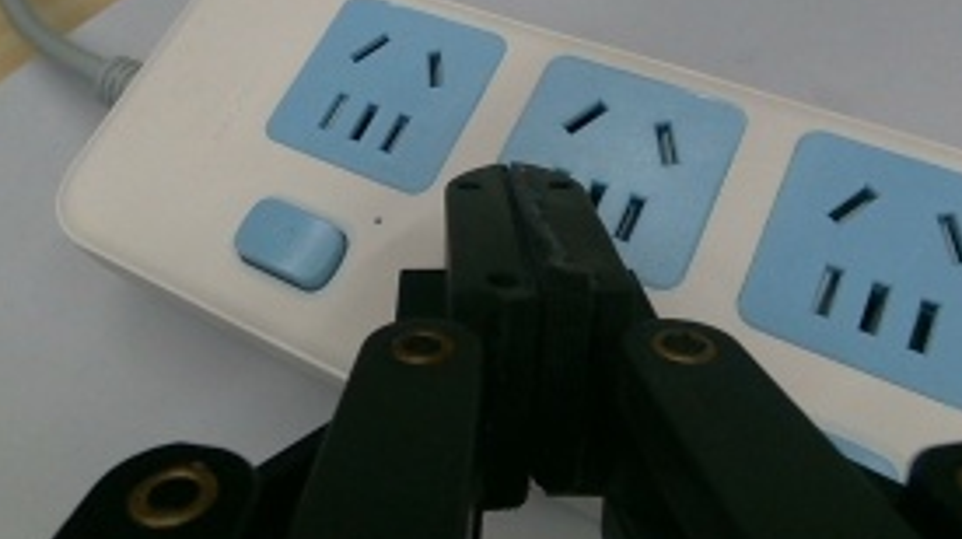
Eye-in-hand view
How far into the scene is the matt blue plastic switch, counting from the camera, in inches? Tell me briefly.
Answer: Roughly 4.8 inches from the viewpoint.
How wide do my fingers need to spread to hold the matt blue plastic switch, in inches? Answer in a sentence.
Answer: It measures about 0.4 inches.
